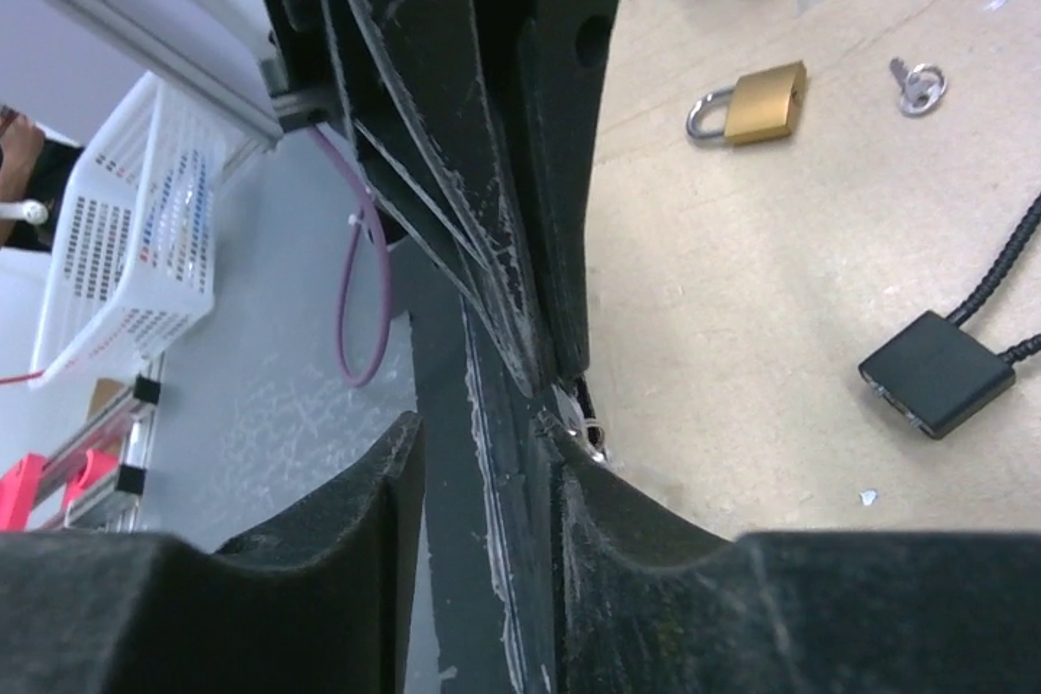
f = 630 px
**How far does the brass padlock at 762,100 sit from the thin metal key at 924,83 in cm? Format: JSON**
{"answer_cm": 6.5}

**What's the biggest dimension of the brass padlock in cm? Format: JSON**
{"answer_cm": 5.8}

